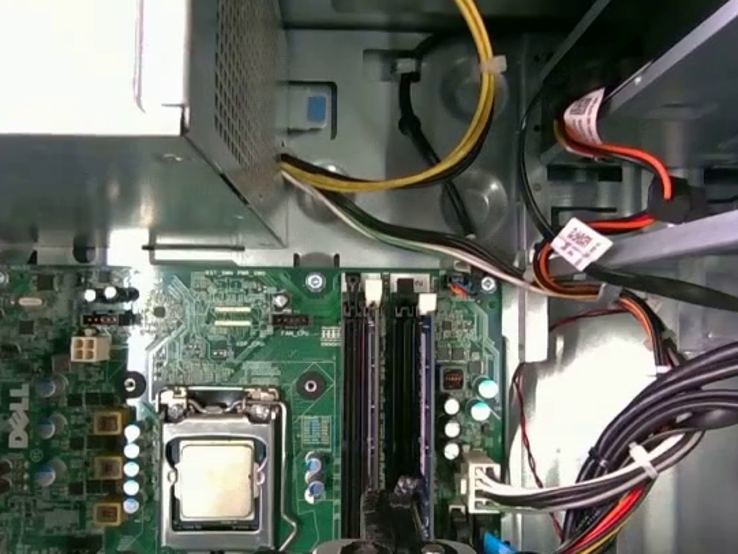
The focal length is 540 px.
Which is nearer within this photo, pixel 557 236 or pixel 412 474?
pixel 557 236

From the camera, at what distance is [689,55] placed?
141 millimetres

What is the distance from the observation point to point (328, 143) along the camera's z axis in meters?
0.243

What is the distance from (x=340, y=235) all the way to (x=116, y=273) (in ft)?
0.315

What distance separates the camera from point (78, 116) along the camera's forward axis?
8.6 centimetres

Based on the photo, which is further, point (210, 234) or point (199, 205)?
point (210, 234)

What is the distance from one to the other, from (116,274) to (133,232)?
0.137 ft

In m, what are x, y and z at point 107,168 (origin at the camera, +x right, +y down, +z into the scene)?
(-0.052, -0.021, 0.106)

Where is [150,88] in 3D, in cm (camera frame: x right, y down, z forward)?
(-3.5, -3.0, 8.6)

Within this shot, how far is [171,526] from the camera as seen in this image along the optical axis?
21.1 cm

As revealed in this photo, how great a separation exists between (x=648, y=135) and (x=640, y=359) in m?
0.103

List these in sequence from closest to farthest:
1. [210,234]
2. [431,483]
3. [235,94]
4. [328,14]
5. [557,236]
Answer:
[235,94]
[557,236]
[210,234]
[431,483]
[328,14]

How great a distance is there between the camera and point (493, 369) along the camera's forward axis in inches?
8.95

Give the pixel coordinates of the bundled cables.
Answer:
(685,416)

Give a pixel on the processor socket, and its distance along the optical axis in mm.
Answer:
(214,478), 214 mm

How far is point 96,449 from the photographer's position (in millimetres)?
217

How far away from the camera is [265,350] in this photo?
22.4 cm

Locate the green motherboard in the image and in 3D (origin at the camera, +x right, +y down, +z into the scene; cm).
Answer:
(262, 348), at (-4.4, 3.0, 22.4)

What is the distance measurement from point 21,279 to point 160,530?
0.120 metres

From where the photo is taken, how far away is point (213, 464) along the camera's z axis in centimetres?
21.4
